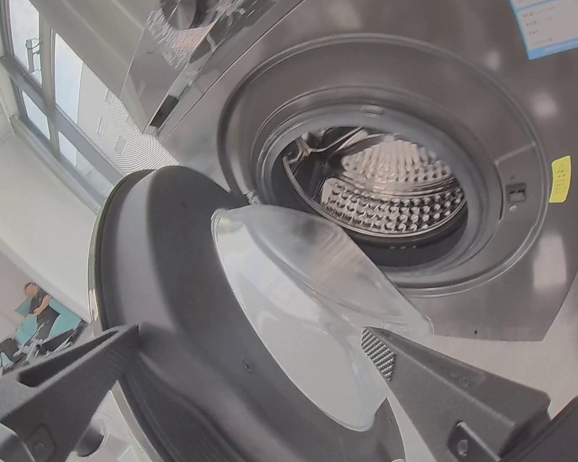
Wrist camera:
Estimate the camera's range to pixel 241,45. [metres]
Close to 0.189 metres.

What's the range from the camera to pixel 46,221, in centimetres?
Around 226.6 centimetres.

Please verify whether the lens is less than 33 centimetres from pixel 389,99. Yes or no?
Yes

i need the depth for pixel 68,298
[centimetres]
It's about 209.9 centimetres away.

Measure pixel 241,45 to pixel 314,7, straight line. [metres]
Around 0.082 metres.

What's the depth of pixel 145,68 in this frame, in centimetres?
I'd estimate 25.3 centimetres.

